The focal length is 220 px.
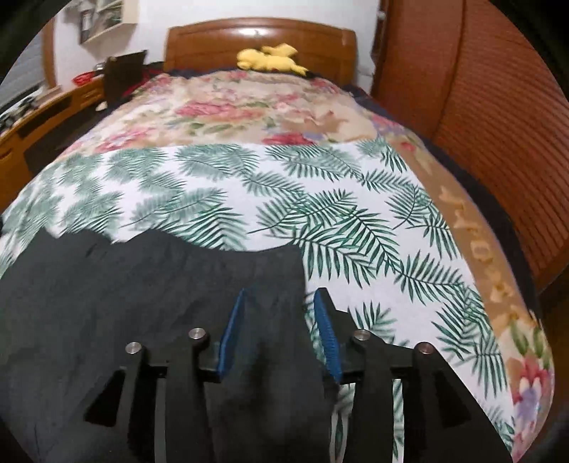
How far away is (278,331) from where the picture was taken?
161mm

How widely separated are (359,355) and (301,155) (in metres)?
0.432

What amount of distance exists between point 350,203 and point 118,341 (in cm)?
34.6

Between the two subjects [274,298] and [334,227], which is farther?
[334,227]

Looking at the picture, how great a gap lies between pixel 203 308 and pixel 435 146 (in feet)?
2.305

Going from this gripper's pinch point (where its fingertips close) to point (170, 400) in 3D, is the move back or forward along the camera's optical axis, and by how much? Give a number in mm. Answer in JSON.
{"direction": "back", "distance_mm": 85}

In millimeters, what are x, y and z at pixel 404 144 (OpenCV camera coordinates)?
(315, -229, 443)

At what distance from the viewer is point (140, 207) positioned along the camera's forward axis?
31.1cm

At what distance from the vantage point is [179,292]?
194 mm

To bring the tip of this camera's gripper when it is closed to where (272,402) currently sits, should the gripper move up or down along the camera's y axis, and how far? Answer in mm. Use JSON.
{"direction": "down", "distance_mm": 73}

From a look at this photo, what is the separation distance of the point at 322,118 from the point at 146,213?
56.8 centimetres

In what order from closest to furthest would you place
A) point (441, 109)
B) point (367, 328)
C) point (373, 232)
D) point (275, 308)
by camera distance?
point (275, 308), point (367, 328), point (373, 232), point (441, 109)

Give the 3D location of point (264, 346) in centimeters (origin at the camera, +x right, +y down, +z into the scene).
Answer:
(-1.0, 8.3, 15.1)

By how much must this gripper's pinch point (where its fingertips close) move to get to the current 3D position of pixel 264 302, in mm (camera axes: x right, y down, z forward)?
(-13, 21, 56)

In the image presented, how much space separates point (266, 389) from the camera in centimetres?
12.4

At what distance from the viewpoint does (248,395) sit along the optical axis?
120 mm

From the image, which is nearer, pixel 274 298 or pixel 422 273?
pixel 274 298

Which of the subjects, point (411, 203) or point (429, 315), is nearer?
point (429, 315)

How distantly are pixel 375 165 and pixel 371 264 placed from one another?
0.245 metres

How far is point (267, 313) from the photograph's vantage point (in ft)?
0.577

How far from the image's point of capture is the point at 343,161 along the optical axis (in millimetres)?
423

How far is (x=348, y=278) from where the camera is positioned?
0.243 m

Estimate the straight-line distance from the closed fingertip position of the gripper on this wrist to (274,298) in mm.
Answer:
63

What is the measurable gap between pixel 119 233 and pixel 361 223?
0.365m

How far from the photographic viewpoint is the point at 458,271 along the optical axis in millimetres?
222

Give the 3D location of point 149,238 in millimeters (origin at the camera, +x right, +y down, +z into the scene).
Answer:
(-165, 3, 248)

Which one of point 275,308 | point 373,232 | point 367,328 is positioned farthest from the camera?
point 373,232
